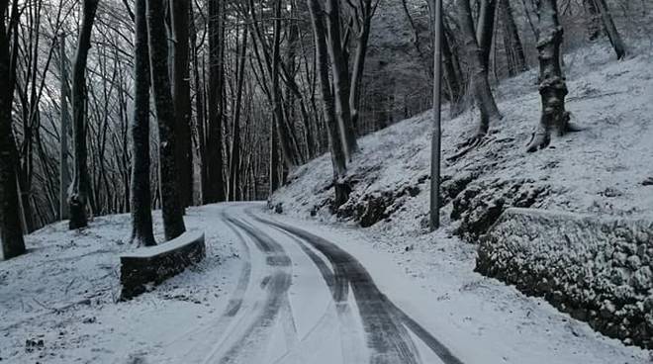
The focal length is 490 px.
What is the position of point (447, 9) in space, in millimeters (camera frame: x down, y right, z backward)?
(-9965, 6995, -28094)

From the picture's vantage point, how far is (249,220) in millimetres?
20578

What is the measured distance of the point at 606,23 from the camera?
59.6 ft

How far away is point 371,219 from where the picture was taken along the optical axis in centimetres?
1620

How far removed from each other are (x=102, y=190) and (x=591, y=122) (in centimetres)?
4413

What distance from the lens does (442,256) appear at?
10.3m

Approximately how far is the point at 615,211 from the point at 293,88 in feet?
72.8

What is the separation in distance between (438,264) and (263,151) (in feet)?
150

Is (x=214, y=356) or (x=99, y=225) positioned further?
(x=99, y=225)

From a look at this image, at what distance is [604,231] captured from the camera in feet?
17.7

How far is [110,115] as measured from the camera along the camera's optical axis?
37.2 metres

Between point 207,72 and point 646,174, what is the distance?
102 feet

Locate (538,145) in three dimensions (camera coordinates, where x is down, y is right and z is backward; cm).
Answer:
(-83, 486, -1115)

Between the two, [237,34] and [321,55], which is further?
[237,34]

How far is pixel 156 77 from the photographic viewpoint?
11391 millimetres

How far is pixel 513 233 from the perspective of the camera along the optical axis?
7336 millimetres

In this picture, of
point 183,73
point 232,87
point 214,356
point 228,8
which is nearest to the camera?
point 214,356

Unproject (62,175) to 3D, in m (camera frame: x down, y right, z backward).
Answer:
(-0.25, -10.19, -18.81)

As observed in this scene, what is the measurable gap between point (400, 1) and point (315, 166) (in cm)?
1280

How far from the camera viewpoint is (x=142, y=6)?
39.9 ft

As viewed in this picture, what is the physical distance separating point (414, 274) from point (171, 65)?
1708cm

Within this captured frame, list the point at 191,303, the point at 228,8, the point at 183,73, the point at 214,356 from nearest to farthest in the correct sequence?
the point at 214,356, the point at 191,303, the point at 183,73, the point at 228,8

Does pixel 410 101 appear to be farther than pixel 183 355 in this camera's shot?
Yes
